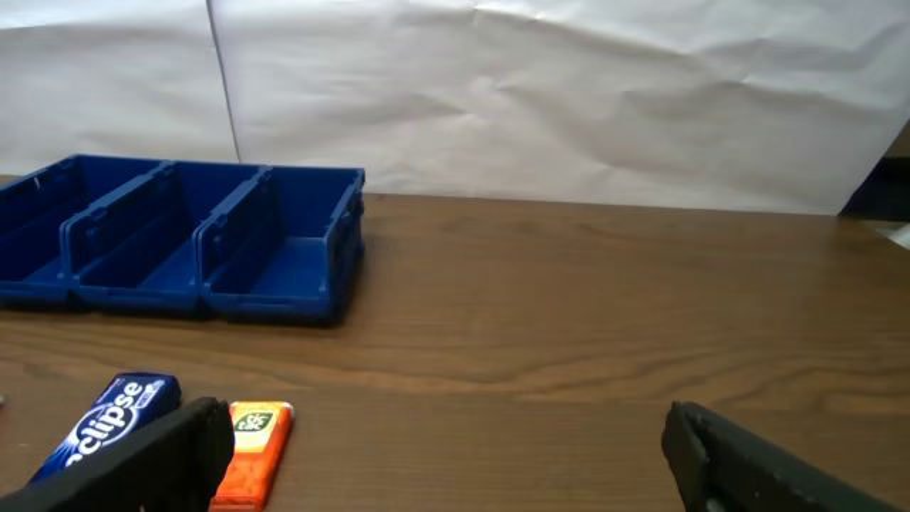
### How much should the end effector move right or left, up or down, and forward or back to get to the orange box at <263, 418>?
left by 0.117 m, down by 0.144 m, forward by 0.127 m

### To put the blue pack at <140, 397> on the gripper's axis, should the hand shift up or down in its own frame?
down

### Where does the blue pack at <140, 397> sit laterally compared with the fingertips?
left by 0.192 m

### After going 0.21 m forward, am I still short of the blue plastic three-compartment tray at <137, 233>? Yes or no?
yes

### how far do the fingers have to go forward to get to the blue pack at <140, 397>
around 0.130 m

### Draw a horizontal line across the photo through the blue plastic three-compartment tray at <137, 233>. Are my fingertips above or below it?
below

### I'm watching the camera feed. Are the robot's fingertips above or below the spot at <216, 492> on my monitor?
above

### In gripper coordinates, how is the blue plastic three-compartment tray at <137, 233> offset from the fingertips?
left by 0.289 m, down by 0.102 m, forward by 0.298 m

